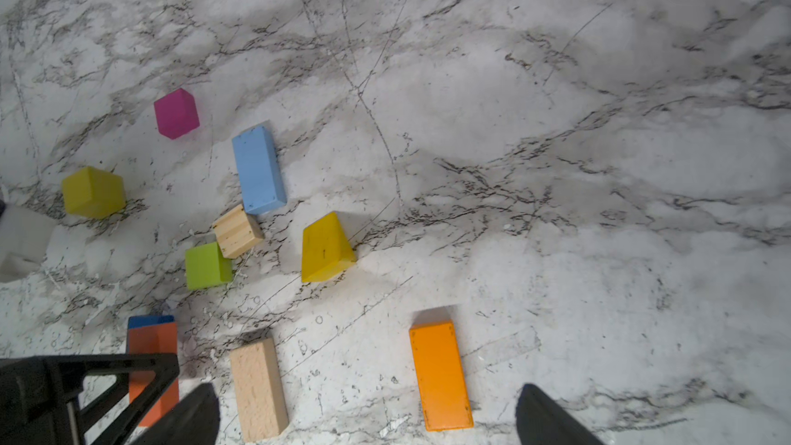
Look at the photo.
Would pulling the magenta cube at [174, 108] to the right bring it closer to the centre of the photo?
Yes
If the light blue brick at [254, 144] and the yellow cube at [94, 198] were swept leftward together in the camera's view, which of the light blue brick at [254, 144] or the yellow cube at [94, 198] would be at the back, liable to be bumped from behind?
The light blue brick
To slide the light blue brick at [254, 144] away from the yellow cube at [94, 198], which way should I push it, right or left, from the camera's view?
Right
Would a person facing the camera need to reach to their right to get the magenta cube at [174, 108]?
Yes
